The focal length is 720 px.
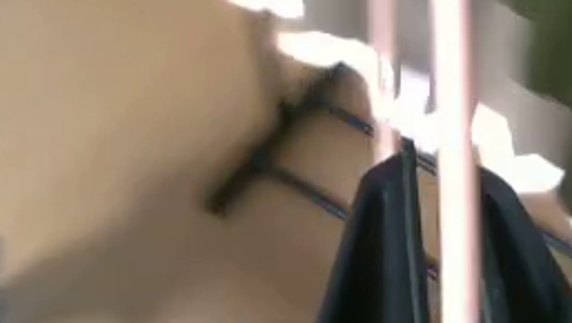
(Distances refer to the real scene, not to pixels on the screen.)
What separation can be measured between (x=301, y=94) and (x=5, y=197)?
1.791ft

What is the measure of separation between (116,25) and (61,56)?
0.390 ft

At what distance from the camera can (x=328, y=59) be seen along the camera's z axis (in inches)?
53.63

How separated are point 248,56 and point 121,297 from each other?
1.622ft

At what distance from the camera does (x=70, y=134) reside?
1.363m

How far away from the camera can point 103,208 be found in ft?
4.225

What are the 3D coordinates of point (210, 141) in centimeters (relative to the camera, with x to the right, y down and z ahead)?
(-12.7, -3.3, 131.7)

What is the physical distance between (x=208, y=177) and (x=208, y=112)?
0.129 metres

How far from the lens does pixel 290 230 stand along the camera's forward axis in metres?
1.220

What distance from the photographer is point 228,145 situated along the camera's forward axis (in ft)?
4.297

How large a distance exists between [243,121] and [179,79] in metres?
0.157

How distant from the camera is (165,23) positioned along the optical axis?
4.748 ft

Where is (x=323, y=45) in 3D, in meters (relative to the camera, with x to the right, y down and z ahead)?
(0.077, -0.215, 1.378)

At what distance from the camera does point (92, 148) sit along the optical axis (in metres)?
1.345

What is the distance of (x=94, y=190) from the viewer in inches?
51.43

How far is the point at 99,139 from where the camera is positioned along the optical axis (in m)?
1.350

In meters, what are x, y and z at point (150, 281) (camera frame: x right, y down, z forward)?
(-0.217, 0.199, 1.216)
